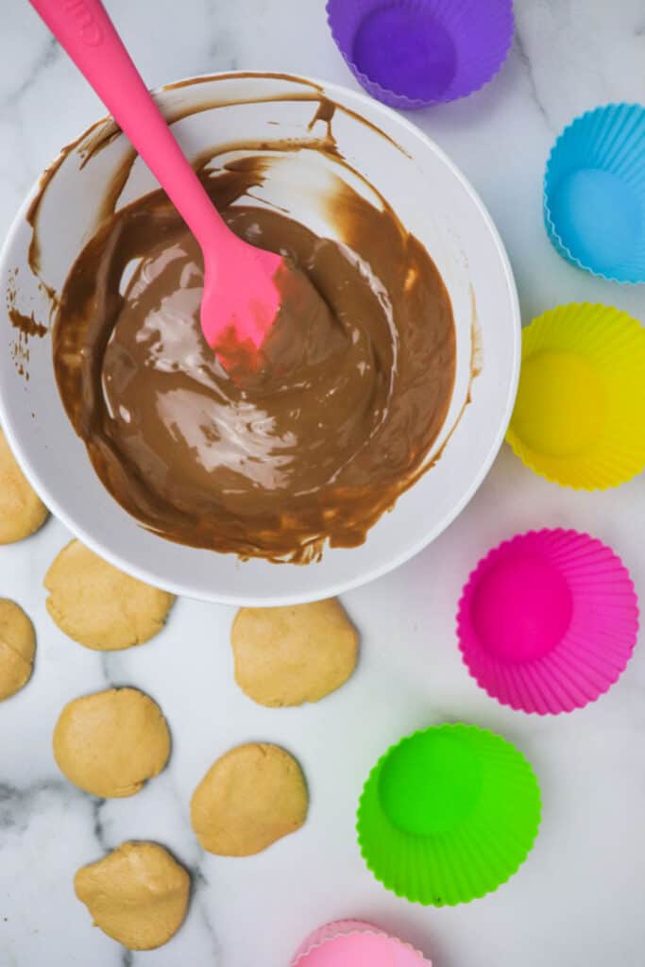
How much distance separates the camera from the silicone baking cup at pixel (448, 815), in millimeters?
527 millimeters

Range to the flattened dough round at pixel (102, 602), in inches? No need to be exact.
20 inches

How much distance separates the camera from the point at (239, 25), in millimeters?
523 millimeters

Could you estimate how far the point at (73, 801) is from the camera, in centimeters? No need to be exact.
52 centimeters

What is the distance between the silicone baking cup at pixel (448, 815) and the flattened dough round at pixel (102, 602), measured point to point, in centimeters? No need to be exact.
16 centimeters

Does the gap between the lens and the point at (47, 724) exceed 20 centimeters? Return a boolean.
true

